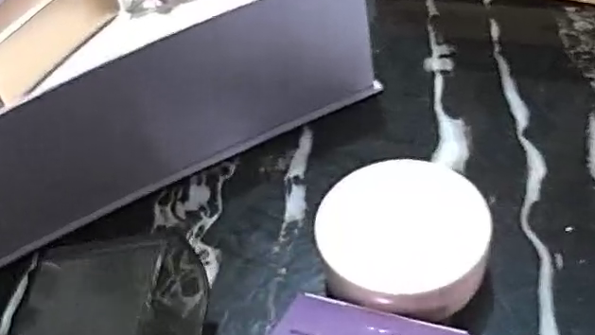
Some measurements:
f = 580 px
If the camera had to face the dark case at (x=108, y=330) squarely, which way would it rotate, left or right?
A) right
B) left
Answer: B
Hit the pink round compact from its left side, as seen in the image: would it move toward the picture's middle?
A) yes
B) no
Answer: B
